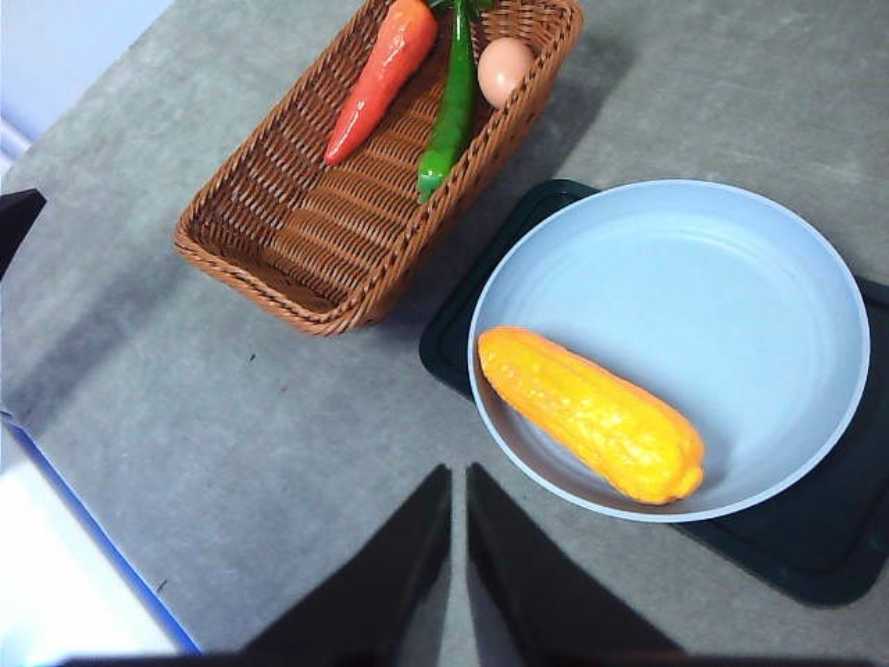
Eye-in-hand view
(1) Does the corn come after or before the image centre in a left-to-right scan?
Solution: After.
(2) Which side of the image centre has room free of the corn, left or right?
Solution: Left.
